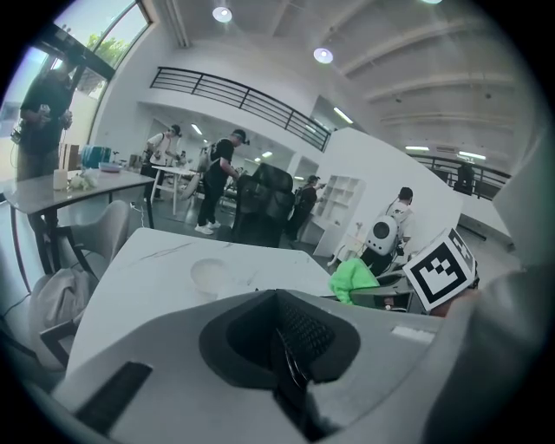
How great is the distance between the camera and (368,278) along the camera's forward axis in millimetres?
201

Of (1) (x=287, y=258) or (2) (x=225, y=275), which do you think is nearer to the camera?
(2) (x=225, y=275)

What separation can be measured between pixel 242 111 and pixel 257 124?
1.954ft

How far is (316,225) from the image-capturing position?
10.333 ft

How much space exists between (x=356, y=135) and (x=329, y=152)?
1027 mm

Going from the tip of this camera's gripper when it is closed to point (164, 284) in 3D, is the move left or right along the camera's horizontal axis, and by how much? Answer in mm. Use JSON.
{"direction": "left", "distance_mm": 231}

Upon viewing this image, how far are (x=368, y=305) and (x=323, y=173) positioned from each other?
169.29 inches

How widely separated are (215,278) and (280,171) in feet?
3.247

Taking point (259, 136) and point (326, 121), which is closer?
point (259, 136)

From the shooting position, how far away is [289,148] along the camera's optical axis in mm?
3793

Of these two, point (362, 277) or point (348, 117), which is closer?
point (362, 277)

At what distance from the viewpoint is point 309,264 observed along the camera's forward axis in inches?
22.03

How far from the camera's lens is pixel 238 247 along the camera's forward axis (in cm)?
46.0

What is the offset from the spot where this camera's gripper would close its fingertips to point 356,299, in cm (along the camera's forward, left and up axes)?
(8.3, -13.4, -8.1)

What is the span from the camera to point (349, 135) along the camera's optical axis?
10.116 ft

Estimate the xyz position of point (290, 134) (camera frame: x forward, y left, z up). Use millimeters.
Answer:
(3619, -417, 2798)

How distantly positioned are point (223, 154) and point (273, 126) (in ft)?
9.595

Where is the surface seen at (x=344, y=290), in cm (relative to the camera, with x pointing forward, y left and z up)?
(22.3, -13.2, -13.0)

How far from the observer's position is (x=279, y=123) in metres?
3.507

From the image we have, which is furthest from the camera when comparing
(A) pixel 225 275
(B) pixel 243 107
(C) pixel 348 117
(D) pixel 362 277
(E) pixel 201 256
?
(C) pixel 348 117

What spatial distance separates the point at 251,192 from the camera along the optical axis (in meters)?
0.985

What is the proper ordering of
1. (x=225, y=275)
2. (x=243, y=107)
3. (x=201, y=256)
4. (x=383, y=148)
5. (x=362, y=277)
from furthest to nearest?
1. (x=243, y=107)
2. (x=383, y=148)
3. (x=201, y=256)
4. (x=225, y=275)
5. (x=362, y=277)

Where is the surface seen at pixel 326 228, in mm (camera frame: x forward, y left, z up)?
(2619, -1033, -89)

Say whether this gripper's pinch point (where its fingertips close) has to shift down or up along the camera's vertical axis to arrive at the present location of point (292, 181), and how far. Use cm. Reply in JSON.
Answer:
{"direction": "up", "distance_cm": 42.1}

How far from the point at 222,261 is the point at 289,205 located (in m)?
0.928

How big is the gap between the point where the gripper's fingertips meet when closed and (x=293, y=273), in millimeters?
361

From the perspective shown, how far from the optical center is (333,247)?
282.6cm
